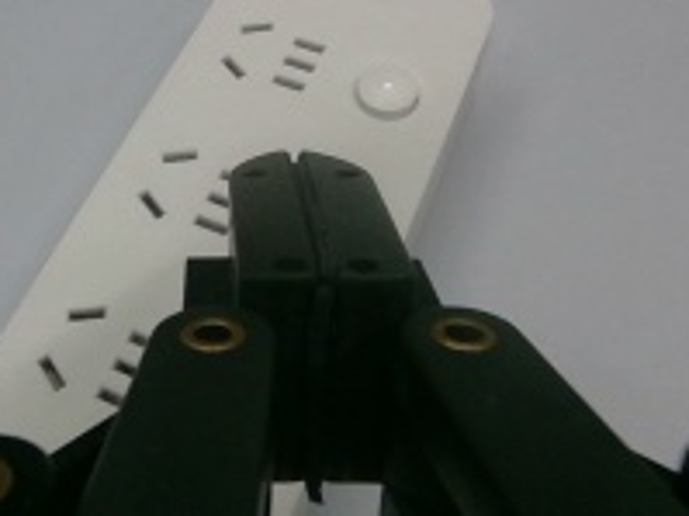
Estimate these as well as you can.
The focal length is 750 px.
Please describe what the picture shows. A black two-jawed gripper is positioned over a white power strip with several sets of slots and a raised button, resting on a plain pale grey surface.
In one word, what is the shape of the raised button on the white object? Round
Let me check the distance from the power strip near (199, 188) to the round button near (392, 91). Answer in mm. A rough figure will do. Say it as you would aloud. Fifty-two millimetres
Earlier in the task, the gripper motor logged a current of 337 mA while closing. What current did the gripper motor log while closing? 337 mA
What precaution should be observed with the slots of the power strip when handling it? Keep metal gripper parts out of them.
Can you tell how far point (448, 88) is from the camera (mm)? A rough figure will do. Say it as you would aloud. One hundred eighty-four millimetres
